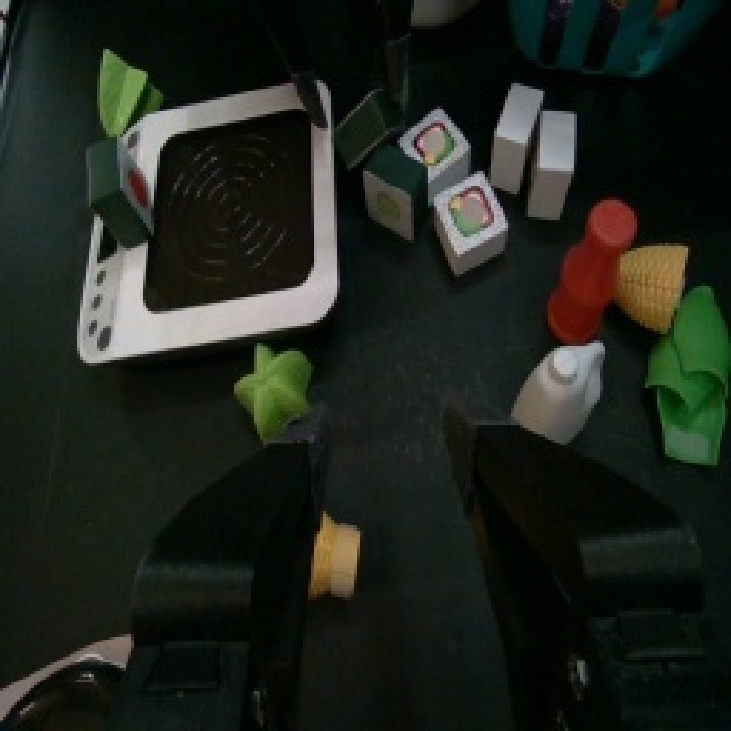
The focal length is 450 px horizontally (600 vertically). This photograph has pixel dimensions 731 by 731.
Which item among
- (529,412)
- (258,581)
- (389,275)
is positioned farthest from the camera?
(389,275)

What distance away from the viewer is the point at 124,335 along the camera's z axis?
0.28 m

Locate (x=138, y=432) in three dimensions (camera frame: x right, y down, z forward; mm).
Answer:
(-150, 34, 291)

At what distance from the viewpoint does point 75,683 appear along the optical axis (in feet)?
0.72

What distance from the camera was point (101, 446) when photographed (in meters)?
0.29

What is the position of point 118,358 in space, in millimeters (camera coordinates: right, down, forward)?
(-156, -2, 280)

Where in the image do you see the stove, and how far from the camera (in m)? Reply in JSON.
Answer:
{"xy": [212, 218], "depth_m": 0.307}

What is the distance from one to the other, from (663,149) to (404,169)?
0.19 m

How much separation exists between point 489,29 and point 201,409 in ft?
1.07

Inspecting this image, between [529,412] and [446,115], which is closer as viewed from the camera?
[529,412]

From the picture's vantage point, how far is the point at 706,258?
0.28 m

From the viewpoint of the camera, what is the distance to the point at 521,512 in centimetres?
7.9

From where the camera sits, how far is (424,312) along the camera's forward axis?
0.969 ft

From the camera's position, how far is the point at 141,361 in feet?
0.94

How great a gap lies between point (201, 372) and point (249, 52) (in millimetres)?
245

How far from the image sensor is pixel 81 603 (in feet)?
0.85

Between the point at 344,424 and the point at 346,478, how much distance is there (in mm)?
26

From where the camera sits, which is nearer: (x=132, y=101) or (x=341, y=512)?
(x=341, y=512)
